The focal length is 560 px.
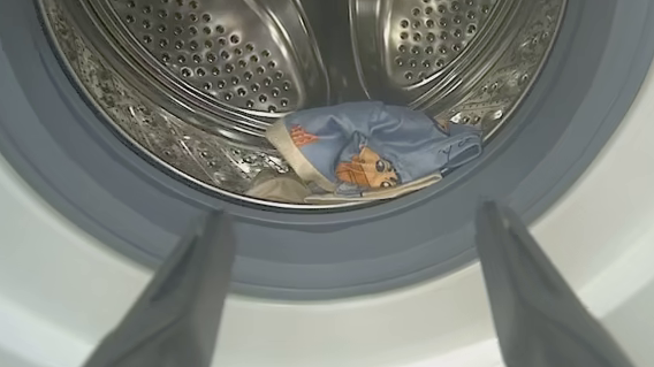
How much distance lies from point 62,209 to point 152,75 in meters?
0.371

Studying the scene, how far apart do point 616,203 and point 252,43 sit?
439 mm

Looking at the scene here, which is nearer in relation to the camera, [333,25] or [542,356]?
[542,356]

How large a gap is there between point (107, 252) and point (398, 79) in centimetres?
44.0

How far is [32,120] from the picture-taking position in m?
0.273

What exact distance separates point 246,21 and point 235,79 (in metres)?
0.072

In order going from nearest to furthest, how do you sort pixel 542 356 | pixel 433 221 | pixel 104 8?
pixel 542 356 → pixel 433 221 → pixel 104 8

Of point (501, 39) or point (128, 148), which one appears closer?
point (128, 148)

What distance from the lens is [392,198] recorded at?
0.400 m

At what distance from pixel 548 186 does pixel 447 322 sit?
0.114 metres

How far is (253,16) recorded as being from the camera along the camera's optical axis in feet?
2.033

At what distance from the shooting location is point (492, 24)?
640mm

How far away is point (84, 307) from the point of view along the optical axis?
13.30 inches

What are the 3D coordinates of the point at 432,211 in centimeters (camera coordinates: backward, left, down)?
(-35.5, -6.6, 1.8)

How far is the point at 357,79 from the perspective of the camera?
65.7cm

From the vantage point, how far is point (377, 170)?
0.400 m

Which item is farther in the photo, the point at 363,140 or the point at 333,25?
the point at 333,25

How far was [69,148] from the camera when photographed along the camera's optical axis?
0.293m

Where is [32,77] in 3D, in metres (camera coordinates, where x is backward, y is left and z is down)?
(-0.282, 0.143, -0.051)

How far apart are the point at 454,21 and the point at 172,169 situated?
402mm

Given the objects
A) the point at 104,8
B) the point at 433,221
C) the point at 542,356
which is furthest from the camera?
the point at 104,8

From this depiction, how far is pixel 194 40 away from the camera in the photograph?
63.7cm

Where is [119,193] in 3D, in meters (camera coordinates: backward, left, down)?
(-0.310, 0.110, 0.006)
